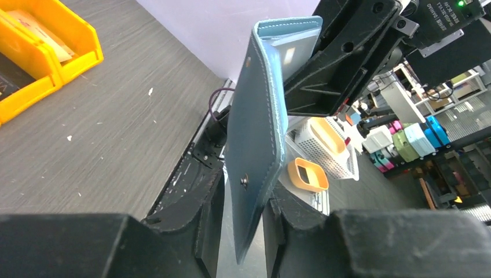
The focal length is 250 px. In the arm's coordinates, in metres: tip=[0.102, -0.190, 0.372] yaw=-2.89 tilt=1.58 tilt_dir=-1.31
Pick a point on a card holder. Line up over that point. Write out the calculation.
Card holder: pixel (258, 118)
Where the gripper would land: (77, 275)
Error right in the image ≈ -0.028 m (measured parallel to the ground, though from here the point appears right of the landing spot)
Error up in the image ≈ -0.007 m (measured parallel to the ground, though from here the point appears above the landing spot)
Image right, in the arm's axes = (cos(yaw), sin(yaw)) = (cos(-2.89), sin(-2.89)) = (-0.969, -0.249)
Image up, in the arm's axes = (-sin(yaw), cos(yaw)) = (0.249, -0.969)
Move = error right × image right + error up × image up = -0.028 × (-0.969, -0.249) + (-0.007) × (0.249, -0.969) = (0.025, 0.014) m
New position = tip + move = (0.102, -0.190) + (0.025, 0.014) = (0.127, -0.176) m
Length of the move = √(0.025² + 0.014²) = 0.029 m
Lined up before the move (within 0.02 m)? 0.029 ≥ 0.02, so no
